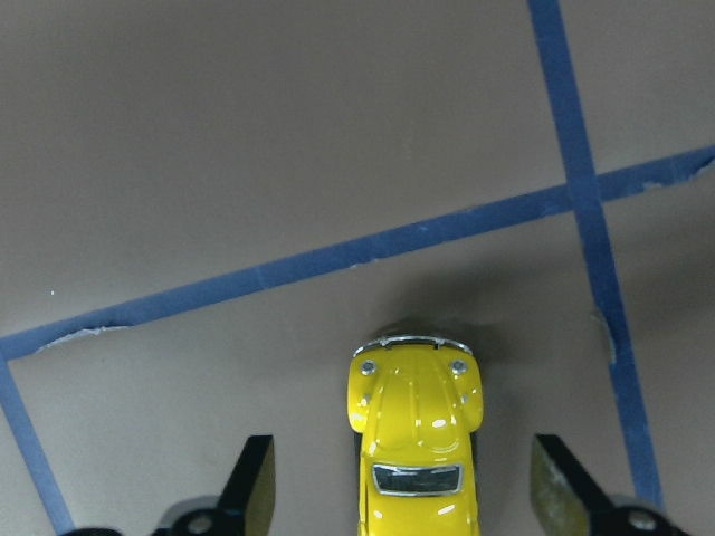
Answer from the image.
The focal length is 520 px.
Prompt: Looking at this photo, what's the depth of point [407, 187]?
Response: 7.4 inches

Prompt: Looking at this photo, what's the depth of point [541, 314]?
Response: 7.5 inches

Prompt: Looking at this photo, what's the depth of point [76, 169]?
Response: 7.7 inches

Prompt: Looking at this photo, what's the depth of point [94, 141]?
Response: 7.7 inches

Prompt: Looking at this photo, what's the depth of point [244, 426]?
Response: 8.2 inches

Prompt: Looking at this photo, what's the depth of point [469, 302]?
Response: 7.6 inches

